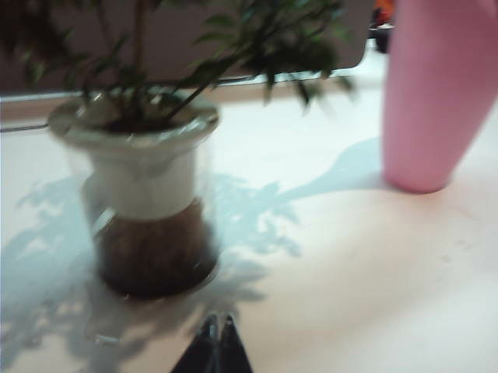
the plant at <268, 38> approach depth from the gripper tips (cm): 15.8
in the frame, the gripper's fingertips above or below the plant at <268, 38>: below
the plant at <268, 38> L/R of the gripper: right
